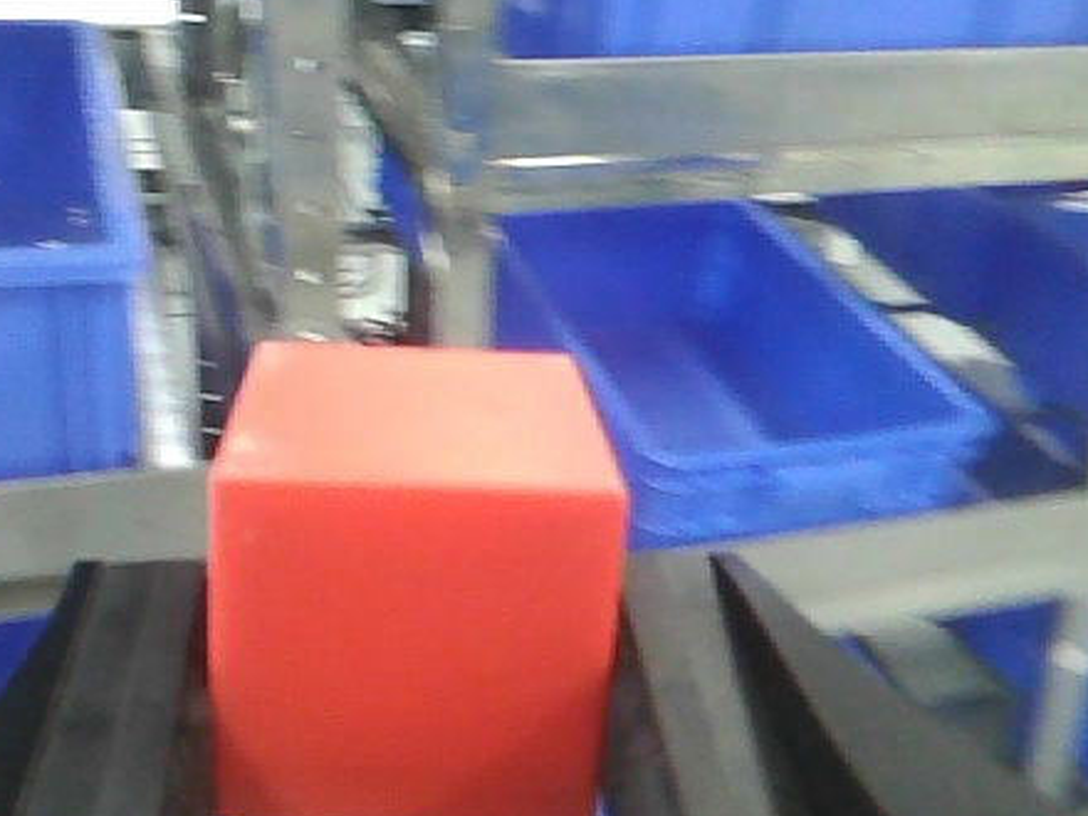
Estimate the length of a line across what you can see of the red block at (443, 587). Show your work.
True span ≈ 3.4 cm
Edge pixels: (210, 580), (618, 593)
Apparent span = √((618 - 210)² + (593 - 580)²) = 408 px
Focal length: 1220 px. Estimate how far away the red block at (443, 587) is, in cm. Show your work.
Depth = focal length × true span / apparent span = 1220 × 3.4 / 408 = 10.2 cm
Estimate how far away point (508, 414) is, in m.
0.110
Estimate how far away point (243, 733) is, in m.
0.105
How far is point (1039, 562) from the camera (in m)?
1.062
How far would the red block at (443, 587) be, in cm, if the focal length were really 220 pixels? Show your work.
Depth = focal length × true span / apparent span = 220 × 3.4 / 408 = 1.8 cm
